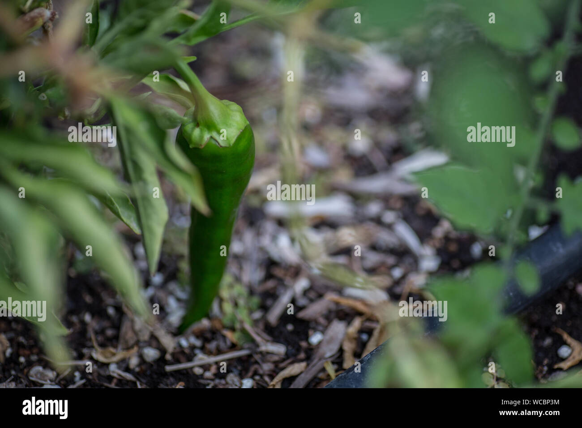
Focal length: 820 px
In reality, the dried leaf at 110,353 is 9 mm wide.
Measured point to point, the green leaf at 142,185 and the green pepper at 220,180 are 45 mm apart.
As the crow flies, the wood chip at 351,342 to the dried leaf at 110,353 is 139 mm.
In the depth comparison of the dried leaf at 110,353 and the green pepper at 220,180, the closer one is the green pepper.
